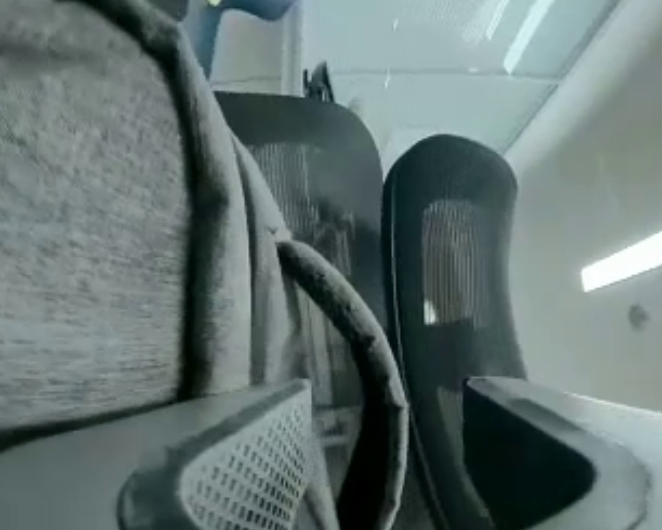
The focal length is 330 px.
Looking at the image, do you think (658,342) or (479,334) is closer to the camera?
(479,334)

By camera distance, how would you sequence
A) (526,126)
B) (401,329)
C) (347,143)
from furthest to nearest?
(526,126) → (347,143) → (401,329)

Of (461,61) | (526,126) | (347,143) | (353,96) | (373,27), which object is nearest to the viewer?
(347,143)

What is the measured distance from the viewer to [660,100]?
1339 mm

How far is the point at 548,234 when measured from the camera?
2.828 m

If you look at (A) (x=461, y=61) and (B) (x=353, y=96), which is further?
(B) (x=353, y=96)

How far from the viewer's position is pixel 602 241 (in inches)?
85.74

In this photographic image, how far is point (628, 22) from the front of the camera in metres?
1.058

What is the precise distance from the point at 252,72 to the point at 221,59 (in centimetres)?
17.5

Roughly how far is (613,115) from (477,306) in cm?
275.1

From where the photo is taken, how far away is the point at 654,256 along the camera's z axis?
1.509 m

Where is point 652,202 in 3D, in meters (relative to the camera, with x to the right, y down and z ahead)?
(2.292, -0.389, 1.642)

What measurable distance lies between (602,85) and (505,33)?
99.9 centimetres

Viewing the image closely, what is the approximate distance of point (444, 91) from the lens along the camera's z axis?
175.9cm

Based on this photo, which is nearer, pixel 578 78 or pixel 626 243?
pixel 578 78

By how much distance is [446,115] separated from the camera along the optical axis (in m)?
1.991

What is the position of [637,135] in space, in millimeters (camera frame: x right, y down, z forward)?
(2202, -898, 1617)

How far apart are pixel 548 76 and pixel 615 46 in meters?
0.477

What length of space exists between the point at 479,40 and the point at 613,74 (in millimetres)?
1113

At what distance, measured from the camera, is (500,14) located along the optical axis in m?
1.181

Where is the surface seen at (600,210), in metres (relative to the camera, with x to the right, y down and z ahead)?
(2.235, -0.402, 2.139)

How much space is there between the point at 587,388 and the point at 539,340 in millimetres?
745

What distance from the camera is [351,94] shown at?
1760mm
